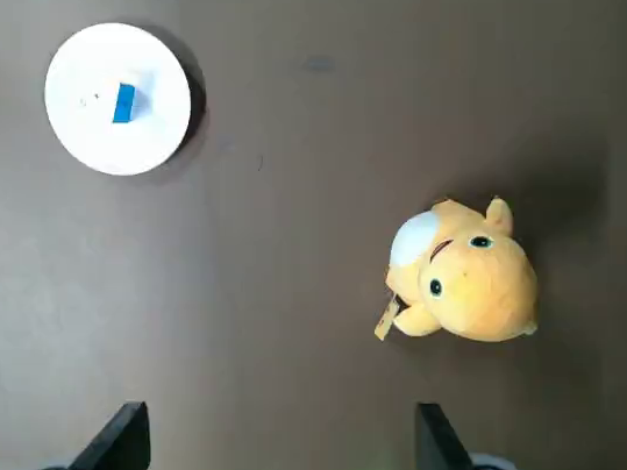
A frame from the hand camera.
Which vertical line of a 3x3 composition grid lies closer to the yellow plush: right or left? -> right
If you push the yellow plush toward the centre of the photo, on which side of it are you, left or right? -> right
